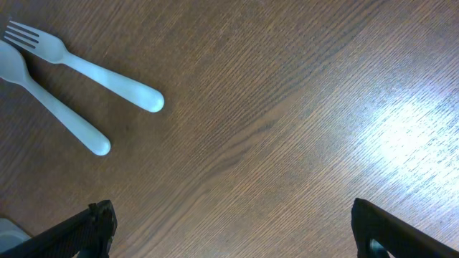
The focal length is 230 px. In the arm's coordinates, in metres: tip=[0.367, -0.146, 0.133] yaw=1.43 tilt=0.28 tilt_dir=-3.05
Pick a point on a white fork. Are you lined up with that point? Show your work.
White fork: at (144, 96)
Spot straight below the gripper: (237, 141)
Error right in the picture ≈ -0.090 m
Error up in the picture ≈ 0.045 m
Picture right, in the arm's axes = (cos(yaw), sin(yaw)) = (cos(1.43), sin(1.43)) = (0.140, 0.990)
Picture up, in the arm's axes = (-sin(yaw), cos(yaw)) = (-0.990, 0.140)
Move = error right * picture right + error up * picture up = -0.090 * (0.140, 0.990) + 0.045 * (-0.990, 0.140) = (-0.057, -0.083) m
Target = tip + move = (0.367, -0.146) + (-0.057, -0.083) = (0.310, -0.229) m
Distance to move = sqrt((-0.057)^2 + (-0.083)^2) = 0.101 m
Lined up (within 0.02 m)? 0.101 >= 0.02, so no
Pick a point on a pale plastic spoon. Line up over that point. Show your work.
Pale plastic spoon: at (13, 68)
Spot straight below the gripper: (237, 141)
Error right in the picture ≈ -0.223 m
Error up in the picture ≈ 0.072 m
Picture right, in the arm's axes = (cos(yaw), sin(yaw)) = (cos(1.43), sin(1.43)) = (0.140, 0.990)
Picture up, in the arm's axes = (-sin(yaw), cos(yaw)) = (-0.990, 0.140)
Move = error right * picture right + error up * picture up = -0.223 * (0.140, 0.990) + 0.072 * (-0.990, 0.140) = (-0.103, -0.211) m
Target = tip + move = (0.367, -0.146) + (-0.103, -0.211) = (0.264, -0.357) m
Distance to move = sqrt((-0.103)^2 + (-0.211)^2) = 0.235 m
Already lined up (within 0.02 m)? 0.235 >= 0.02, so no
